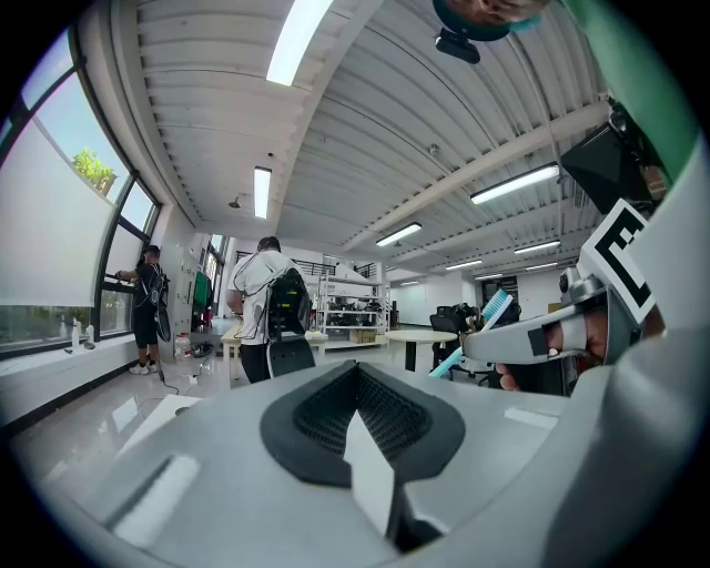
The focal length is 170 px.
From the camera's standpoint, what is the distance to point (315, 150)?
1655mm

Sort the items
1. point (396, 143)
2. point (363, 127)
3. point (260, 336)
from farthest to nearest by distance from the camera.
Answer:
point (396, 143), point (363, 127), point (260, 336)

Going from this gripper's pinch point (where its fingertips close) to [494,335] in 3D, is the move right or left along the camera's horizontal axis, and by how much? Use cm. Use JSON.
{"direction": "right", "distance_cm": 11.1}

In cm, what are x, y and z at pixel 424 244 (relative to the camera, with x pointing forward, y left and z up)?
(438.4, -197.1, 102.2)

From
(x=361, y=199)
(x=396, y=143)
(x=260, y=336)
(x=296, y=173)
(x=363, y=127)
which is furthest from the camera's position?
(x=361, y=199)

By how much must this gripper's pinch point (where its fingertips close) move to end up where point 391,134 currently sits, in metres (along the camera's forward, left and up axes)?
(1.311, -0.395, 1.609)

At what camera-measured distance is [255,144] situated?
57.65 inches

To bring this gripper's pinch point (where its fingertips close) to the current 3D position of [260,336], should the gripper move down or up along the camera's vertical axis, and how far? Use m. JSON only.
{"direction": "down", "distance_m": 0.285}

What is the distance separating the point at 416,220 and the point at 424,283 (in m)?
2.88

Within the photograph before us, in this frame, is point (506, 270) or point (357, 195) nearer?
point (357, 195)

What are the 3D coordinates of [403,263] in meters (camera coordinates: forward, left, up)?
(5.159, -1.585, 0.570)

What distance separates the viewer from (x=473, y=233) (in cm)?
327.2

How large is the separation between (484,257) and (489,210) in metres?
2.68

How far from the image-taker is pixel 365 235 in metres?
3.69

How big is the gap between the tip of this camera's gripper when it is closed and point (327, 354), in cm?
389.2

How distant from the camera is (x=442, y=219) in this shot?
3.02 meters

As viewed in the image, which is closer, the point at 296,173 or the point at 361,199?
the point at 296,173

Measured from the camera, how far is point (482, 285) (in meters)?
5.47

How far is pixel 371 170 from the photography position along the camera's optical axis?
197.9 centimetres

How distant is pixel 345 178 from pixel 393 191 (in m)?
0.77

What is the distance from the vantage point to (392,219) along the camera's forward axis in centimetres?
289.8

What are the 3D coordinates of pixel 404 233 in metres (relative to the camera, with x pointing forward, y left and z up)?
(2.970, -0.949, 0.889)

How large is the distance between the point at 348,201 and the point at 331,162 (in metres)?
0.86

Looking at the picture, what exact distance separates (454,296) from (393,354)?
287.1cm

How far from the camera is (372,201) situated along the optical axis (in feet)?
8.74

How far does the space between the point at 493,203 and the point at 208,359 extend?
5585 mm

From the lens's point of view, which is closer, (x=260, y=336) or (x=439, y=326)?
(x=260, y=336)
